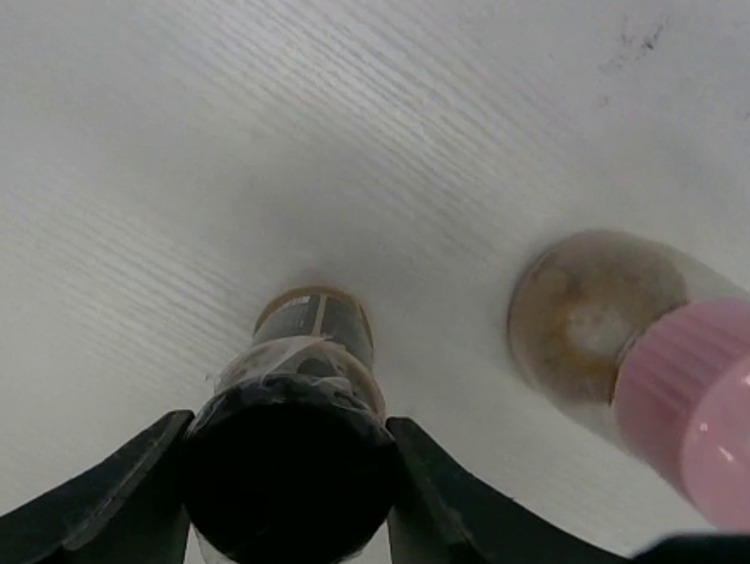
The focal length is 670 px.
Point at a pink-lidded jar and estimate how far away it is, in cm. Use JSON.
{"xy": [744, 402], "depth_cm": 13.4}
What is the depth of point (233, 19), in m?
0.210
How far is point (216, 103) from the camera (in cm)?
21.7
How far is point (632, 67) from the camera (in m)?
0.215
